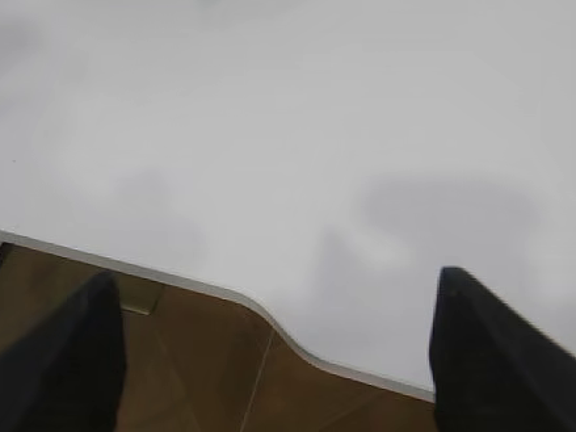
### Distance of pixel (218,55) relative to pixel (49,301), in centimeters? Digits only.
83.8

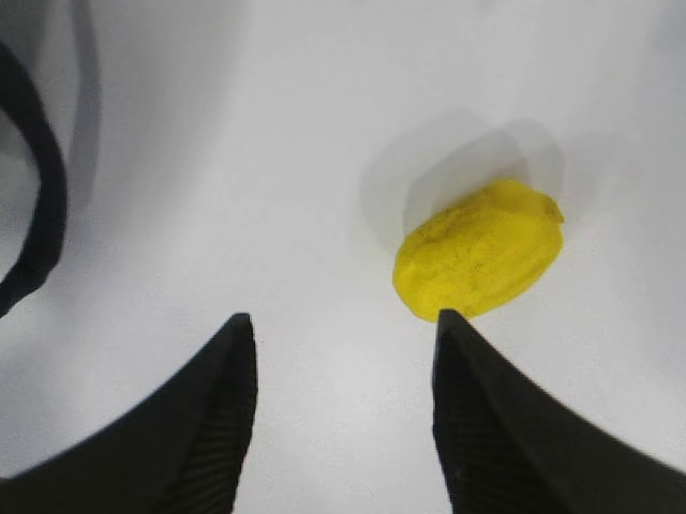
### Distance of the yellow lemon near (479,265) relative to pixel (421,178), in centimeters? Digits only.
5.7

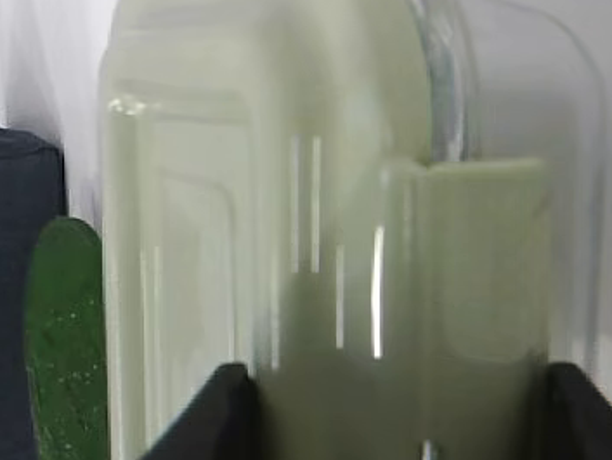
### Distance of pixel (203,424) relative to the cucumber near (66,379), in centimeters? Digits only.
26.4

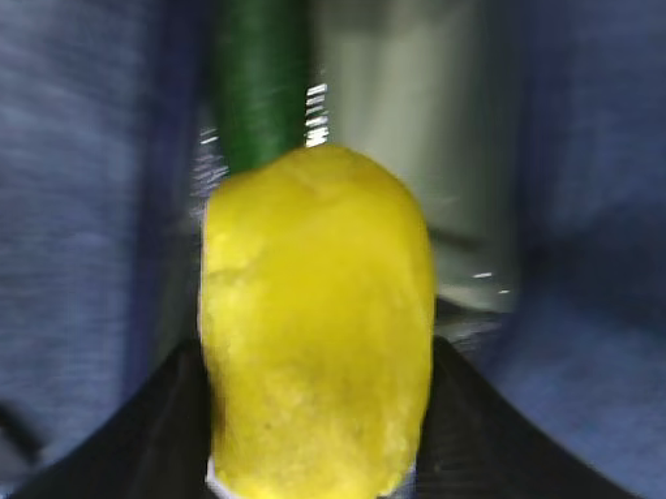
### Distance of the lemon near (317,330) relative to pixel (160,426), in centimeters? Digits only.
2.6

